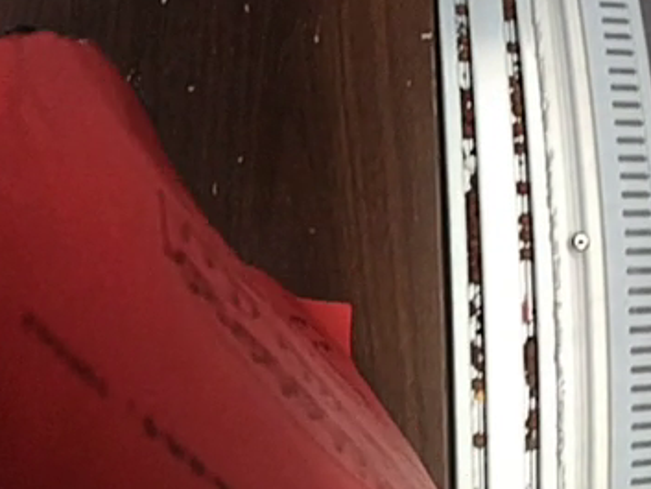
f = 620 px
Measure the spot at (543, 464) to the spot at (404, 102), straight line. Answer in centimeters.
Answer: Approx. 22.5 centimeters.
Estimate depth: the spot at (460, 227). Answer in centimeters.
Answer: Approx. 34.4 centimeters.
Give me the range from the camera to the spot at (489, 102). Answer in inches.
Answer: Approx. 13.7 inches.
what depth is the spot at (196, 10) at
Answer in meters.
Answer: Approx. 0.396 meters.
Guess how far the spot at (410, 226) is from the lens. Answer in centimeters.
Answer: Approx. 35.1 centimeters.
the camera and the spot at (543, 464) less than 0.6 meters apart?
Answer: Yes.
